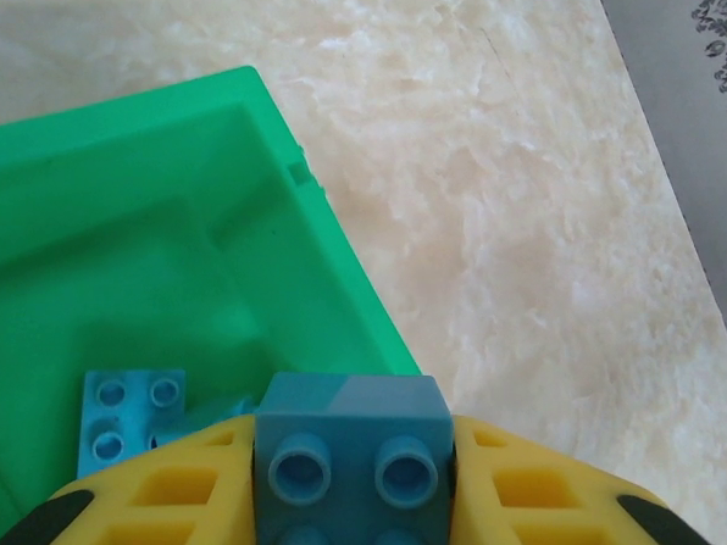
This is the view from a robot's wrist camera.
distance from the lighter blue lego @ (x=132, y=417) to the green container @ (x=151, y=252):
6.4 cm
which nearer the lighter blue lego @ (x=132, y=417) or the spot at pixel (x=368, y=245):
The lighter blue lego @ (x=132, y=417)
distance camera to the green container @ (x=151, y=252):
18.6 cm
depth offset the spot at pixel (x=155, y=344) relative to the spot at pixel (x=126, y=376):
2.5 cm
depth of the spot at pixel (x=661, y=452):
35.2 cm
